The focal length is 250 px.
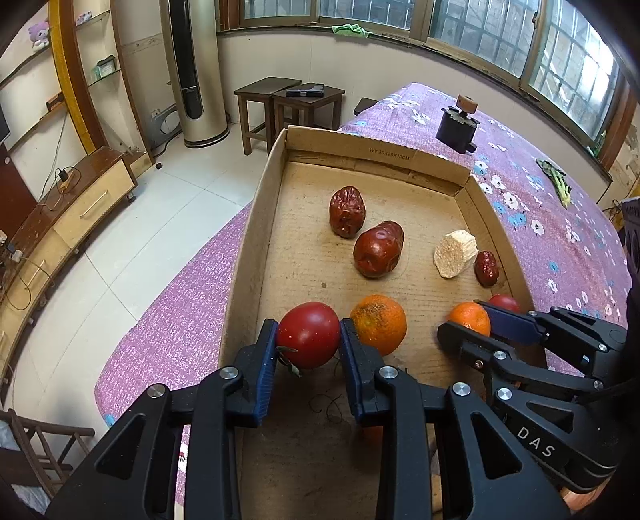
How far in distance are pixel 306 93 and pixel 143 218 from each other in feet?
3.774

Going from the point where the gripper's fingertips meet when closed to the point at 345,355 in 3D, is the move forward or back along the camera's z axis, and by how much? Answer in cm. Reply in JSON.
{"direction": "back", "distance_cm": 3.4}

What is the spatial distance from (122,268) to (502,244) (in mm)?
1419

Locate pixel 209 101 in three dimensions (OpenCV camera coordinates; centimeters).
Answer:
(-69.8, -113.4, 136.9)

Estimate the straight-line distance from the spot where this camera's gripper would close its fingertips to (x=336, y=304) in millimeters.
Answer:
27

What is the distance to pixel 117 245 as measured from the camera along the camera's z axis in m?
1.089

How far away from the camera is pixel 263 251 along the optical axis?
0.156 metres

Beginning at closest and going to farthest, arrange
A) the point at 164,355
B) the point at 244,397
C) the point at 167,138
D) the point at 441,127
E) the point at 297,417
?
the point at 244,397 → the point at 297,417 → the point at 164,355 → the point at 441,127 → the point at 167,138

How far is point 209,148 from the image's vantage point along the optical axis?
158.9 cm

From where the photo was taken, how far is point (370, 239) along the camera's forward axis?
0.145m

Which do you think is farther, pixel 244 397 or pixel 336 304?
pixel 336 304

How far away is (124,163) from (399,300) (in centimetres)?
156.5

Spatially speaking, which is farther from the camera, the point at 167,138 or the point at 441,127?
the point at 167,138

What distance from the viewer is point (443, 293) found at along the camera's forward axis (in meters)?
0.163

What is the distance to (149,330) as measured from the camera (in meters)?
0.140

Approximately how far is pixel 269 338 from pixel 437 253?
144mm

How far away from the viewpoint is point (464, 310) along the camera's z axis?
0.131 meters

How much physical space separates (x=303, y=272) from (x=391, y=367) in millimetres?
91

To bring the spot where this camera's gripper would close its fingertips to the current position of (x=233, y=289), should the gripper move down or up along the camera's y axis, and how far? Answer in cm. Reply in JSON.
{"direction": "up", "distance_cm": 2.3}

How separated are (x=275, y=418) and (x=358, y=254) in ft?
0.346

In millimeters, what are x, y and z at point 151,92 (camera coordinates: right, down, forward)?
(-1137, -1237, 1201)

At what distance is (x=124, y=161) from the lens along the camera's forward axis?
1.056 meters

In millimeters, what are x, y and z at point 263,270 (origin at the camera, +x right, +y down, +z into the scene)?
(-28, 5, 154)

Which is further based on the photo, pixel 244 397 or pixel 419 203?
pixel 419 203

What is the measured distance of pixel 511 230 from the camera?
0.223 meters

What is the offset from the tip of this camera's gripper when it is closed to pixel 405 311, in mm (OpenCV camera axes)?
(65, -3, 21)

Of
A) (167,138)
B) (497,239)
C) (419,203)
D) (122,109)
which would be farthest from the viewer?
(167,138)
